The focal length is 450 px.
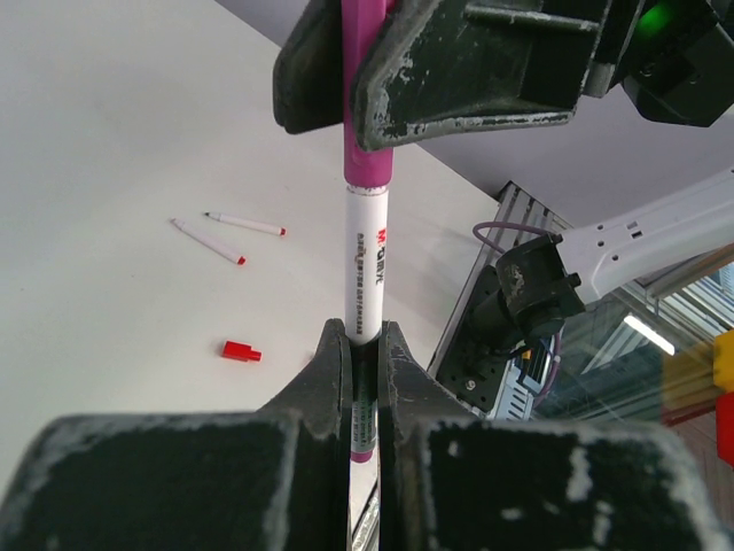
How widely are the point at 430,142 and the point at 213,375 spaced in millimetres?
535

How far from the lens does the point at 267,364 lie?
0.419m

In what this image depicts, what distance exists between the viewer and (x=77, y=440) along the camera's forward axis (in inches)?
1.32

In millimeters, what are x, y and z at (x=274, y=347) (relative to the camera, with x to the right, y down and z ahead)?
(-93, 68, 431)

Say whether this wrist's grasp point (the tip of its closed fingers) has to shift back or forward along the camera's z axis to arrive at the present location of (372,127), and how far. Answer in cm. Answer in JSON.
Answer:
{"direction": "back", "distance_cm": 7.2}

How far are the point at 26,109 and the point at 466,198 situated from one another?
1.813 feet

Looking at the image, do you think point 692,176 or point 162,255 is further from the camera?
point 692,176

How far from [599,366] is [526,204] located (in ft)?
0.905

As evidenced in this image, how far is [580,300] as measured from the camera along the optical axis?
1.368 feet

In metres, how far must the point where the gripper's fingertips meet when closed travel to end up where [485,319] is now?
0.376

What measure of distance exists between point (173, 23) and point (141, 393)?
532mm

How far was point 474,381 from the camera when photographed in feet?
1.623

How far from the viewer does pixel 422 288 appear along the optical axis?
547 millimetres

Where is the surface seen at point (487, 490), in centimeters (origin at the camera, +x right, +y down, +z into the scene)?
(0.9, 1.6, 3.3)

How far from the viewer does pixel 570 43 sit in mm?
117

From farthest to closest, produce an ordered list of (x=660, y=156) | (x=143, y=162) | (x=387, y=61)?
1. (x=660, y=156)
2. (x=143, y=162)
3. (x=387, y=61)

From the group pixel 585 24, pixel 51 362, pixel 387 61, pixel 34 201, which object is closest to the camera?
pixel 387 61

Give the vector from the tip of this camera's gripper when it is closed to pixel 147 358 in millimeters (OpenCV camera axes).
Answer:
(-188, 52, 229)

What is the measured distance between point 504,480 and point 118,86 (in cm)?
62.8

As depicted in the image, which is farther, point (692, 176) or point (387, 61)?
point (692, 176)

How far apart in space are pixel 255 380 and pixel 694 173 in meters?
0.662

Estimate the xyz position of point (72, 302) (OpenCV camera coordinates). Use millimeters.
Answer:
(-255, 22, 378)

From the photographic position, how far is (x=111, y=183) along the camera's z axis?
453mm

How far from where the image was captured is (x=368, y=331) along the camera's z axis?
0.122 metres

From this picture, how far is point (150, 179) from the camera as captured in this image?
0.473 meters

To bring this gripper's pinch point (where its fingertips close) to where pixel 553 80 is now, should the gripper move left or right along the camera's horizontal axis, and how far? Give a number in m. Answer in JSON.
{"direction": "right", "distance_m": 0.053}
